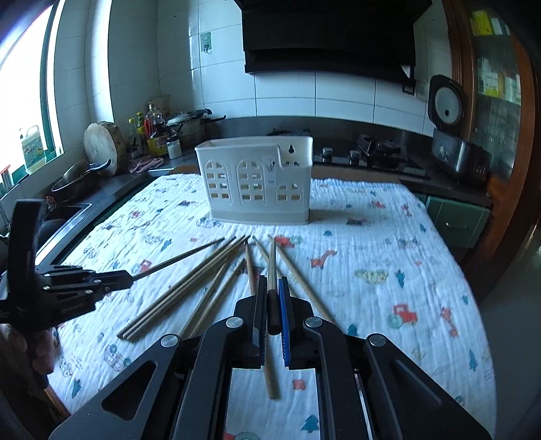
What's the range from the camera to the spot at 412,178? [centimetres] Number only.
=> 61.1
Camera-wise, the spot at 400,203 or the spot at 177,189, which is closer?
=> spot at 400,203
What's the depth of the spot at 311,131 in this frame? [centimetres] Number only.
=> 102.7
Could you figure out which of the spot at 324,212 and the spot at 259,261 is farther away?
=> spot at 324,212
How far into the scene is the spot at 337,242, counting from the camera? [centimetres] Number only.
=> 32.3
